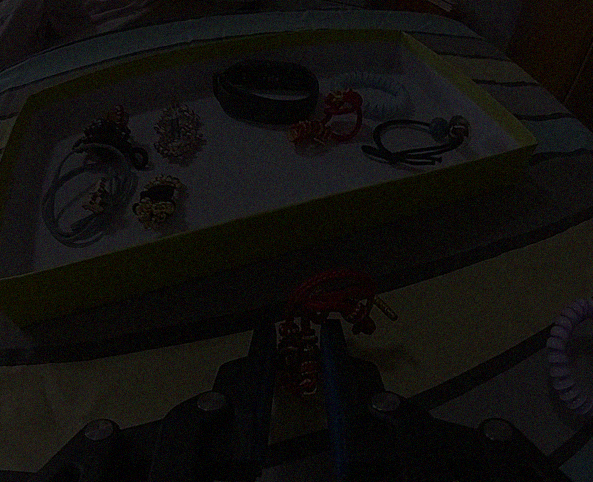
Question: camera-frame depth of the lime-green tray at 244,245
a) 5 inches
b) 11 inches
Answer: a) 5 inches

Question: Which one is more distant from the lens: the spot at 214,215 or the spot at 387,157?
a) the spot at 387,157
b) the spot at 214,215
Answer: a) the spot at 387,157

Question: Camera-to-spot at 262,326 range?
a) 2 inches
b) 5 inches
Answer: b) 5 inches

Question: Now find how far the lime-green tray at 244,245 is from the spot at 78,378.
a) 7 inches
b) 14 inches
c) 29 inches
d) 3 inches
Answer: d) 3 inches

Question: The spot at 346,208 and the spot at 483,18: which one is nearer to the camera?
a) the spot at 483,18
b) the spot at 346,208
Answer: b) the spot at 346,208

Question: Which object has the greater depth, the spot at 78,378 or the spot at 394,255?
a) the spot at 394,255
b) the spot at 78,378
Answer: a) the spot at 394,255

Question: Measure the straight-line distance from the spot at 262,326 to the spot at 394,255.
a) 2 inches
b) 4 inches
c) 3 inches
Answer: c) 3 inches

